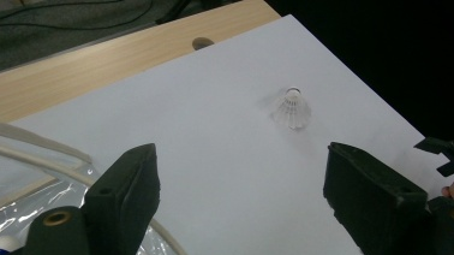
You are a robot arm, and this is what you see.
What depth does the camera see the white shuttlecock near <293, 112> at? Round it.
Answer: Estimated at 47cm.
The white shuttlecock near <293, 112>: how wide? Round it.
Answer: Something like 6cm.
